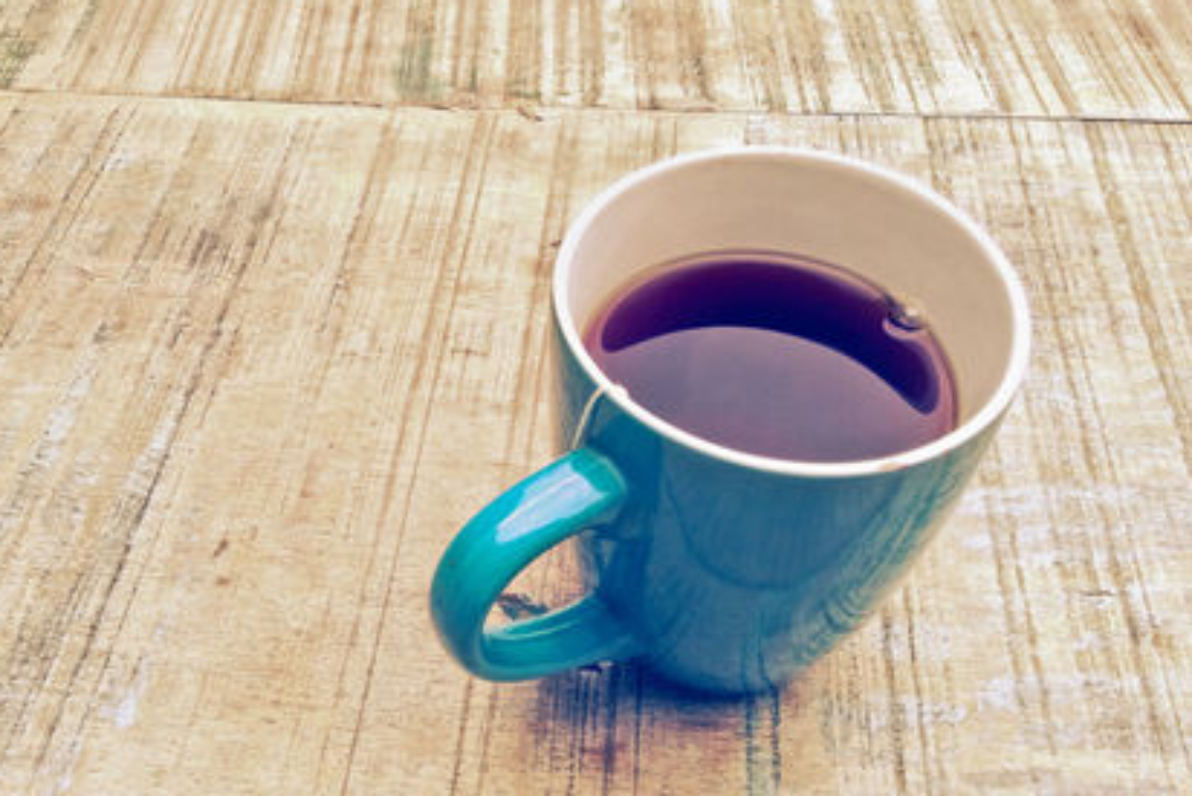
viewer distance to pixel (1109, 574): 393 millimeters
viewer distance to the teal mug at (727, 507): 308 millimeters
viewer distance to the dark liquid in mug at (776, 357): 361 millimeters
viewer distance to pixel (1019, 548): 398 millimeters
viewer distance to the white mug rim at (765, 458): 304 millimeters
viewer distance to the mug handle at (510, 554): 305 millimeters
